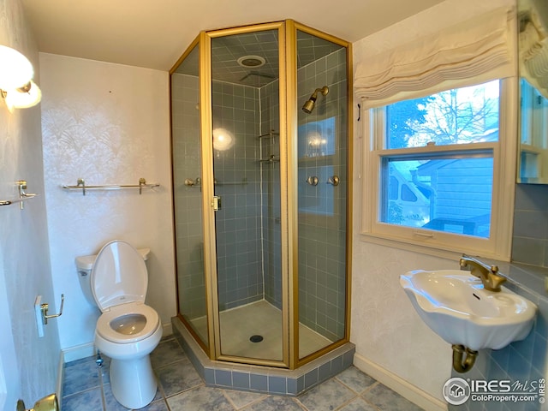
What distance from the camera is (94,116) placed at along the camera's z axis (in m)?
2.26

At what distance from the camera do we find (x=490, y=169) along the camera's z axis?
4.76 ft

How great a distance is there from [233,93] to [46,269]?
182 cm

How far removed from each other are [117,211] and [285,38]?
1.84 meters

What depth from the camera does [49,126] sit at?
2121 mm

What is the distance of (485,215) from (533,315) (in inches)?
25.8

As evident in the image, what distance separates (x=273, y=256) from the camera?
2232 mm

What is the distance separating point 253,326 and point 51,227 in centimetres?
174

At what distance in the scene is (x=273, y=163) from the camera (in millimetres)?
2164

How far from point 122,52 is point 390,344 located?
280cm

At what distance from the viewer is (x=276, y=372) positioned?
1895 millimetres

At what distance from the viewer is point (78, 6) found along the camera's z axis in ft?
5.12

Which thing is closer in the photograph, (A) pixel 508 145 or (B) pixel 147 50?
(A) pixel 508 145

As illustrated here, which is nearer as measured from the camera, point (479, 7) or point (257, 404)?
point (479, 7)

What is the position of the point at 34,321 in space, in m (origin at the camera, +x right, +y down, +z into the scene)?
(-1.10, 0.53, 1.33)

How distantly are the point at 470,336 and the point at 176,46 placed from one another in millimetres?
2347

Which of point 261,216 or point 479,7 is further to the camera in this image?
point 261,216

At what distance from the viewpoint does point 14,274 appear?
1.08 meters

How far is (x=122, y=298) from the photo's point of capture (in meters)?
2.18

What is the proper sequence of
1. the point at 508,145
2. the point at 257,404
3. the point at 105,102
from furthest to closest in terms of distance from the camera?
1. the point at 105,102
2. the point at 257,404
3. the point at 508,145

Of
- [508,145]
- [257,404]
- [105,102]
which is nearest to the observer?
[508,145]

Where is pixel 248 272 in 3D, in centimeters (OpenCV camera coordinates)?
(-23, 60, 260)

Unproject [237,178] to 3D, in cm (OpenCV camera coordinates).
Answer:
(-31, -23, 244)
